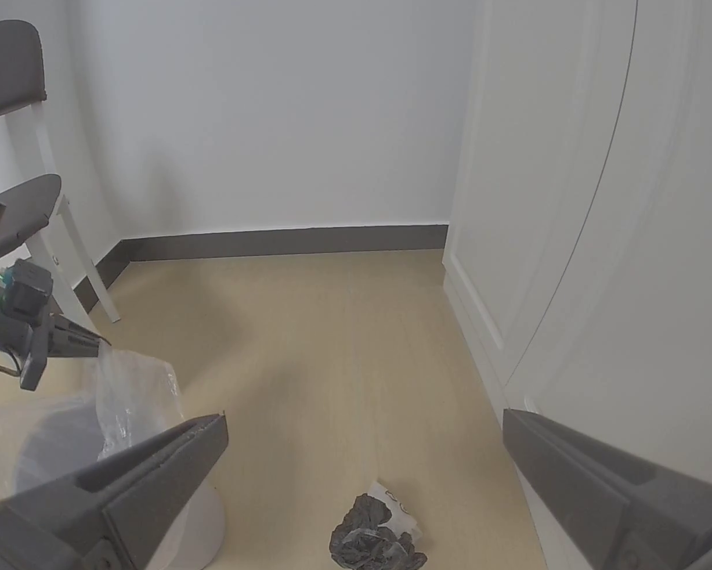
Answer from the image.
What's farther from the viewpoint: the spot at pixel column 101, row 256 or the spot at pixel column 261, row 32? spot at pixel column 101, row 256
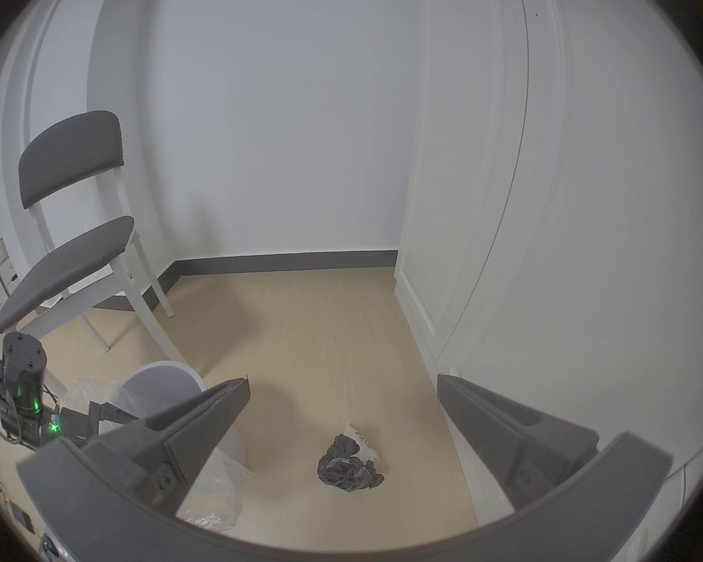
What's farther from the viewpoint: the spot at pixel column 273, row 269 or the spot at pixel column 343, row 110? spot at pixel column 273, row 269
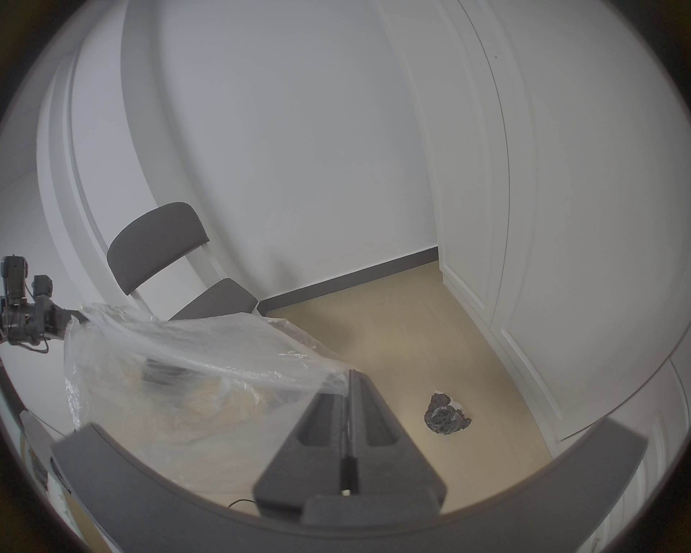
What's farther from the viewpoint: the spot at pixel column 432, row 371 or the spot at pixel column 267, row 260? spot at pixel column 267, row 260
